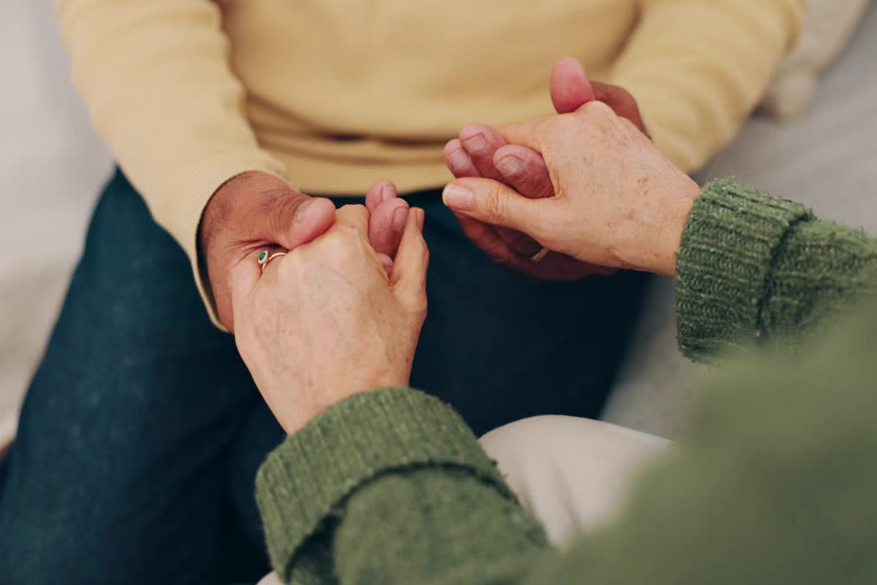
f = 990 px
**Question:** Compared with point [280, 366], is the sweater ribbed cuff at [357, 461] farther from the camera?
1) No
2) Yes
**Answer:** 1) No

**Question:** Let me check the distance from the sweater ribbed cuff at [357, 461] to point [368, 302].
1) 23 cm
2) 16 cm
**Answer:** 2) 16 cm

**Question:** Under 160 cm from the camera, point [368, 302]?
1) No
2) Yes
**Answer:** 2) Yes

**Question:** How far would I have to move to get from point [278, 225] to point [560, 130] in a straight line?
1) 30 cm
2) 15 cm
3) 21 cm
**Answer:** 3) 21 cm

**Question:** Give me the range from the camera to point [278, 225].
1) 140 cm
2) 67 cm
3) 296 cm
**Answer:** 2) 67 cm

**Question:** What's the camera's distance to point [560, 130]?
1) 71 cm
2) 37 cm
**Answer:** 1) 71 cm

